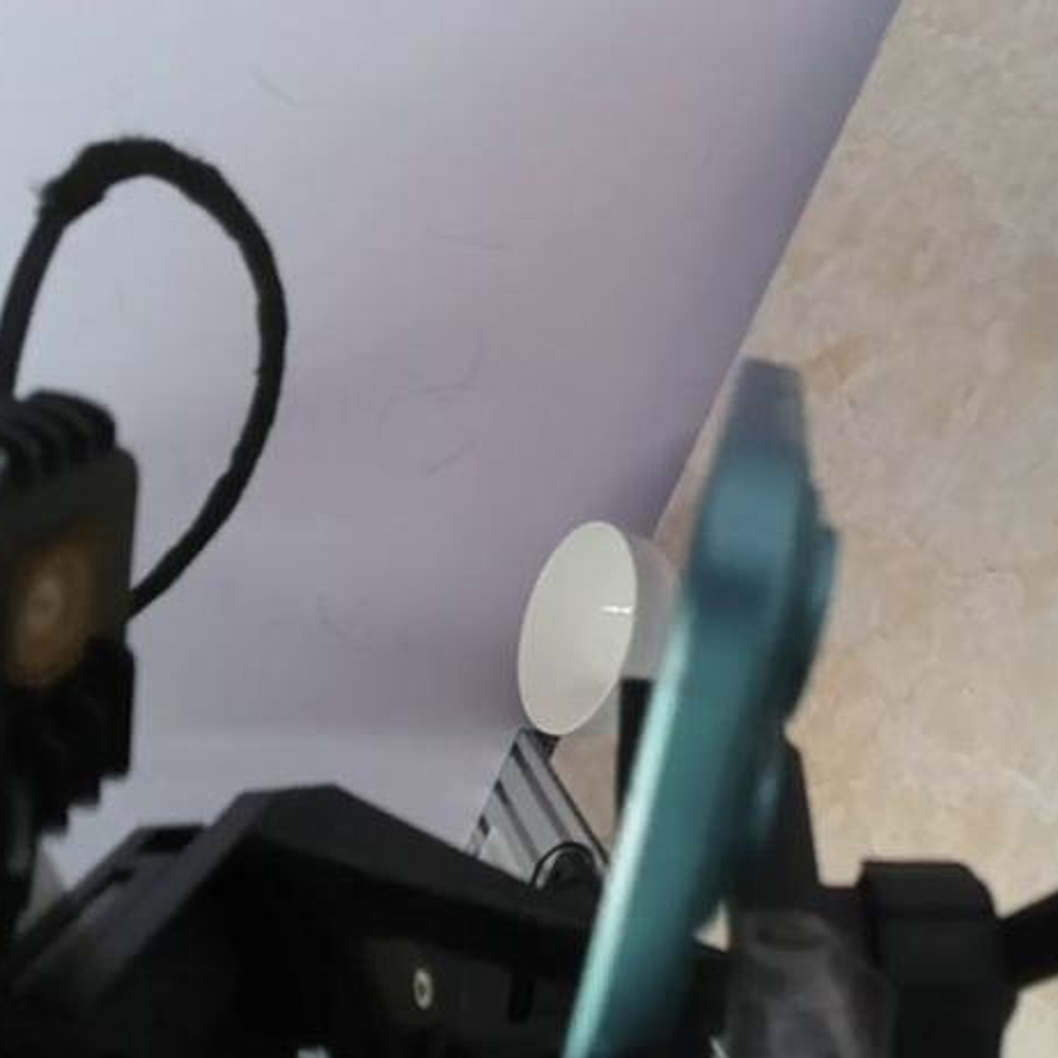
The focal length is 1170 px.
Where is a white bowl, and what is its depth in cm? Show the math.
Position in the image: (602, 602)
Endpoints: (566, 733), (621, 532)
Size in the image = √((621 − 566)² + (733 − 532)²) = 208 px
Real size ≈ 11.1 cm
Depth = focal length × real size ÷ size in the image = 1170 × 11.1 ÷ 208 = 62.4 cm
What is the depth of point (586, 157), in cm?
64.8
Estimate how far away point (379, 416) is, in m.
0.66
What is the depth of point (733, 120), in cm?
67.7
